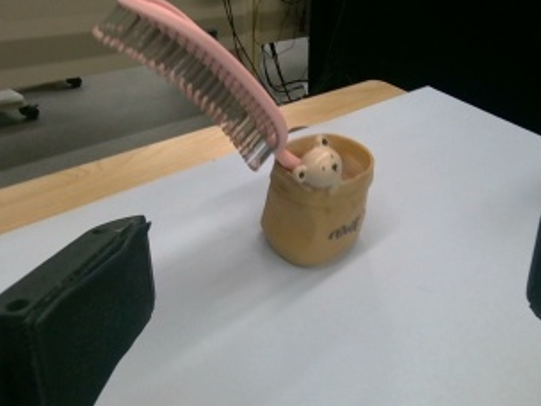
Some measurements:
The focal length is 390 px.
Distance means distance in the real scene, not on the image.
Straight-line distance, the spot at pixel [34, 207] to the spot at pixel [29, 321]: three hundred seventy-one millimetres.
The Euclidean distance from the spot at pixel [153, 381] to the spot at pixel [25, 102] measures one thousand eight hundred twenty-three millimetres.
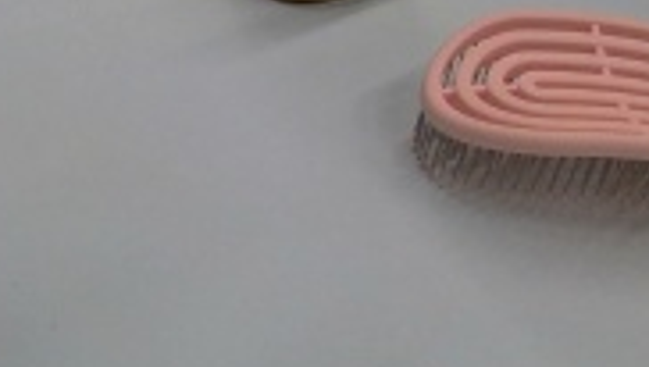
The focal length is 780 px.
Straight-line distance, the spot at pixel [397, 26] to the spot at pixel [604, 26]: ninety-two millimetres.
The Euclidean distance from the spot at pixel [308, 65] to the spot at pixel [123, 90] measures seventy-four millimetres.
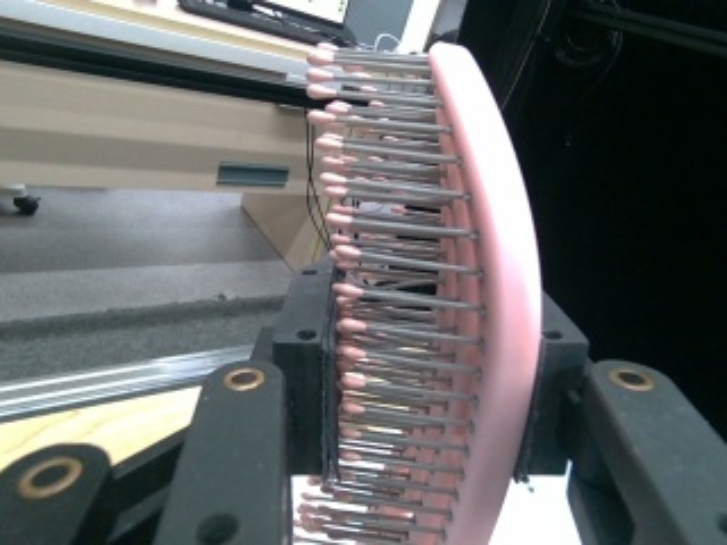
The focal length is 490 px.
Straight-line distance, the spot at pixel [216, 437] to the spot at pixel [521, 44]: one thousand three hundred forty millimetres.
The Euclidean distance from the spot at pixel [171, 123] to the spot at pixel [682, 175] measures one thousand one hundred ninety millimetres.
